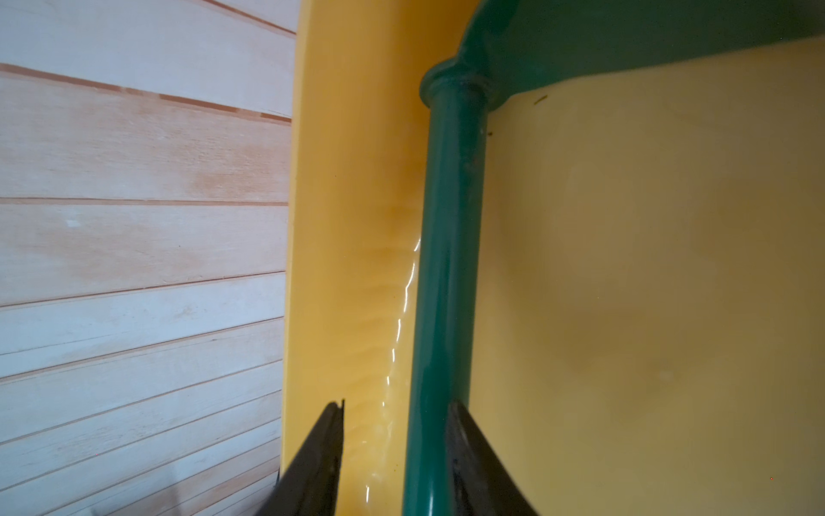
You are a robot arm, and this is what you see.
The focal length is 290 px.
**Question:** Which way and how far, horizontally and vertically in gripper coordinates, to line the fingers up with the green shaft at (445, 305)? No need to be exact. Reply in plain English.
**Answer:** To center the green shaft at (445, 305) on the tool axis, the gripper moves 2 cm to the right and 3 cm up.

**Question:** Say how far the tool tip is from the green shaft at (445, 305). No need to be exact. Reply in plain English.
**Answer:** From the fingertips, the distance to the green shaft at (445, 305) comes to 4 cm.

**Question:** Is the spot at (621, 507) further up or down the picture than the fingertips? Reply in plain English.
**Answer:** In the picture, the spot at (621, 507) appears further down.

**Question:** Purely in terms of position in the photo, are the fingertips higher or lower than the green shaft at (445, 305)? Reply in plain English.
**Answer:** The fingertips are lower in the photo.

